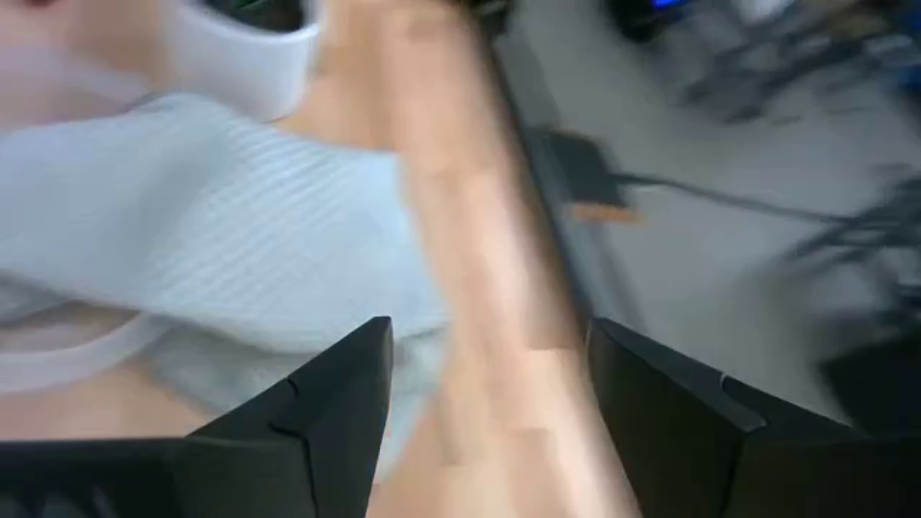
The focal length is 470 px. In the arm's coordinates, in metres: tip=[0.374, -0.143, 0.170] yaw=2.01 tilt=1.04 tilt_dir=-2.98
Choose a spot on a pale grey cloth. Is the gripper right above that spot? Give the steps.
Pale grey cloth: at (216, 189)
Going straight down, the gripper lands at: (329, 475)
Error right in the picture ≈ -0.088 m
Error up in the picture ≈ 0.110 m
Picture right, in the arm's axes = (cos(yaw), sin(yaw)) = (cos(2.01), sin(2.01)) = (-0.425, 0.905)
Picture up, in the arm's axes = (-sin(yaw), cos(yaw)) = (-0.905, -0.425)
Move = error right × picture right + error up × picture up = -0.088 × (-0.425, 0.905) + 0.110 × (-0.905, -0.425) = (-0.062, -0.126) m
New position = tip + move = (0.374, -0.143) + (-0.062, -0.126) = (0.312, -0.269) m
Distance to move = √((-0.062)² + (-0.126)²) = 0.140 m
Lined up (within 0.02 m)? 0.140 ≥ 0.02, so no
